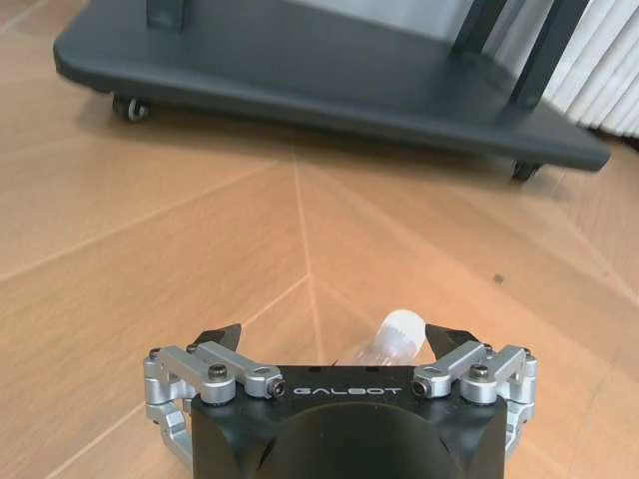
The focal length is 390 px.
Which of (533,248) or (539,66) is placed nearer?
(533,248)

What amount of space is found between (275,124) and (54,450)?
43.6cm

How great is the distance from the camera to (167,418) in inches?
6.15

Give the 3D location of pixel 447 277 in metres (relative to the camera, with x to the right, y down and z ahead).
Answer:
(0.136, 0.036, 0.398)

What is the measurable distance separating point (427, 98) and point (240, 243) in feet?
1.096

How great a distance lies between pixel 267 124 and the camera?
20.93 inches

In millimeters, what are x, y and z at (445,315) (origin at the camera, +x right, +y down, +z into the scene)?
(121, 67, 359)

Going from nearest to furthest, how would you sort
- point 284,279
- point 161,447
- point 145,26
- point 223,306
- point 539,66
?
point 161,447 < point 223,306 < point 284,279 < point 145,26 < point 539,66

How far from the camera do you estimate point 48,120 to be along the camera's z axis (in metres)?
0.416

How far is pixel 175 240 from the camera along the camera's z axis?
1.114ft

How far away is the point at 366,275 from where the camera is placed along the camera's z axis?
14.56 inches

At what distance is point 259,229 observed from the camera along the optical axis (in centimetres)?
37.8

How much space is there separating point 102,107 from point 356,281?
36.4 cm

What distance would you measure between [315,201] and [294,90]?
12.2 cm

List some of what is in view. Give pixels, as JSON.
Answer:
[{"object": "white cap", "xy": [397, 329]}]

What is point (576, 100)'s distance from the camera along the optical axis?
0.795 m

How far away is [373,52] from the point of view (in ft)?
1.998

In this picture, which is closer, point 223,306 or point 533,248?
point 223,306
